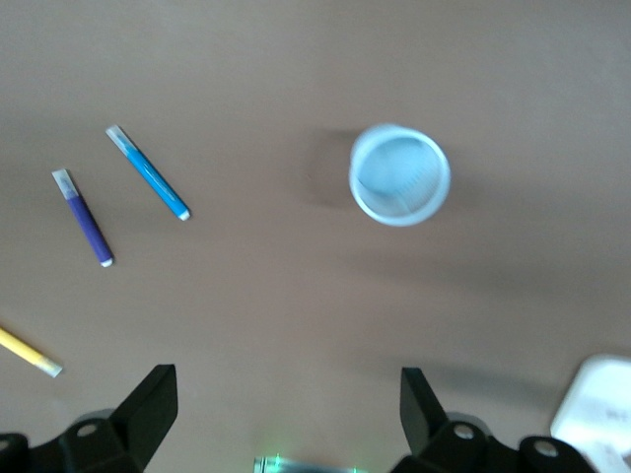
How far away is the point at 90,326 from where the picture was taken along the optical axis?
0.558m

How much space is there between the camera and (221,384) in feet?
1.919

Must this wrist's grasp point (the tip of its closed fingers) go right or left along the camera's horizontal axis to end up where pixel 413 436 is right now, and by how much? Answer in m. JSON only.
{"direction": "right", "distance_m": 0.043}

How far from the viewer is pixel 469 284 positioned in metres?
0.501

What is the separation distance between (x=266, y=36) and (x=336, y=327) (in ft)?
1.227

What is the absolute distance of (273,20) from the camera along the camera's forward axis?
39.9cm

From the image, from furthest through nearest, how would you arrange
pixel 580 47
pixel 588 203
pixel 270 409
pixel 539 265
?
pixel 270 409
pixel 539 265
pixel 588 203
pixel 580 47

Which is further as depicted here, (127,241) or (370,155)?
(127,241)

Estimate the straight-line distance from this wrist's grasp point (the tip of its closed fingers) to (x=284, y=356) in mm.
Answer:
413

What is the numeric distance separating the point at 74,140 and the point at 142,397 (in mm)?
443

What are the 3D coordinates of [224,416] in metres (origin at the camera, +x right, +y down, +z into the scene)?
(-0.150, 0.287, 0.609)

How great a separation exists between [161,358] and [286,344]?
194 mm

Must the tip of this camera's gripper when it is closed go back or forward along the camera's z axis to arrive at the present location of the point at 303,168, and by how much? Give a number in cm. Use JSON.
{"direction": "forward", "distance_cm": 29.1}

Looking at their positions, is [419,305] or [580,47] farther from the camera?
[419,305]

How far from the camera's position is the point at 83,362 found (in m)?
0.583

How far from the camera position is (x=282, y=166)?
0.456 metres

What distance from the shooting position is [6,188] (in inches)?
19.07

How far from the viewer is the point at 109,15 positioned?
0.405 m

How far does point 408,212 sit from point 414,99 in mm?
133

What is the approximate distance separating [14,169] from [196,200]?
0.233m

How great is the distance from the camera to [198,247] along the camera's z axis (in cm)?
50.1

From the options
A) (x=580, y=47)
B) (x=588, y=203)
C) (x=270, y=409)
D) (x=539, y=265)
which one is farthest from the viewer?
(x=270, y=409)

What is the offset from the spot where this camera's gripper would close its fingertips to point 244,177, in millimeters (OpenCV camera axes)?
(-79, -133, 299)

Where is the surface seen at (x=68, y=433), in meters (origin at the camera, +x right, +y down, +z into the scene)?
(-0.068, 0.054, 0.104)

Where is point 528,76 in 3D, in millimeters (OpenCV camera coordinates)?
(227, -174, 406)

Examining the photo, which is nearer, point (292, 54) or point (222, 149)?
point (292, 54)

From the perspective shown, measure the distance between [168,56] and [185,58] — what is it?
0.020m
